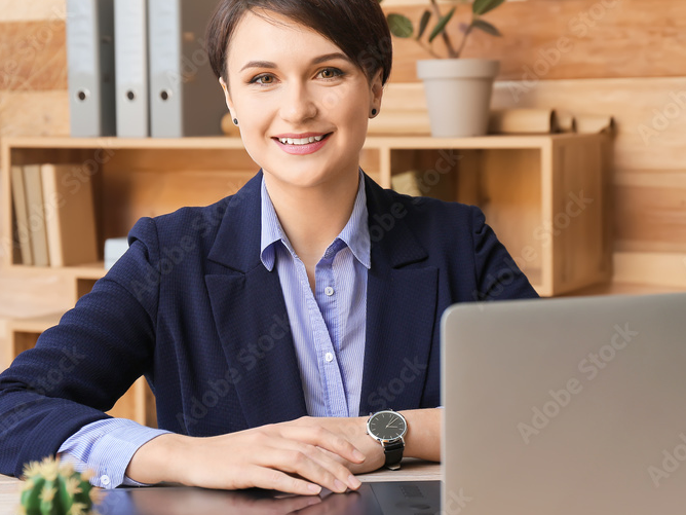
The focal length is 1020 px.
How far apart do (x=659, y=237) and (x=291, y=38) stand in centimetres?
134

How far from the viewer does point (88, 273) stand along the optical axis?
249 centimetres

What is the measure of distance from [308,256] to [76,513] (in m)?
0.81

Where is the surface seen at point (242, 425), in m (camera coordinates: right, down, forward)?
(-0.14, 0.23, 1.43)

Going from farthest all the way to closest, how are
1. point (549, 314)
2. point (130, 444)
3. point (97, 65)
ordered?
1. point (97, 65)
2. point (130, 444)
3. point (549, 314)

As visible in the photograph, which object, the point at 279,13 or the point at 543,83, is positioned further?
the point at 543,83

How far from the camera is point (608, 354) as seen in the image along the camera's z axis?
0.71 metres

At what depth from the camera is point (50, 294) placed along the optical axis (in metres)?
2.89

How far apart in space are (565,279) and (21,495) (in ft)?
5.47

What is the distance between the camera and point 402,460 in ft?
4.00

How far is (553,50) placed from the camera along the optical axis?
2.44m

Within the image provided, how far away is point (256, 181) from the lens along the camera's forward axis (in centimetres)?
156

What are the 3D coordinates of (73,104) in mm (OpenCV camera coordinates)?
(-664, -377, 2485)

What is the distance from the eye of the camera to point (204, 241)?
1.52 metres

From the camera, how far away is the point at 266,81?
1.44m

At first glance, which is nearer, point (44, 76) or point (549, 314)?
point (549, 314)

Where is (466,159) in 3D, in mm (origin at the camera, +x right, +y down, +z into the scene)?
(297, -235, 2481)

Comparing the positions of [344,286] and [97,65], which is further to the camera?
[97,65]

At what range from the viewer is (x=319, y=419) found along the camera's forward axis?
1.21 meters

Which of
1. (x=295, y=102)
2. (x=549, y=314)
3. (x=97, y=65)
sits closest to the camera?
(x=549, y=314)

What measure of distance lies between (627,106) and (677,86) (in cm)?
11

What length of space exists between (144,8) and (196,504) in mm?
1642

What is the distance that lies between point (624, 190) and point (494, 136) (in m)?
0.39
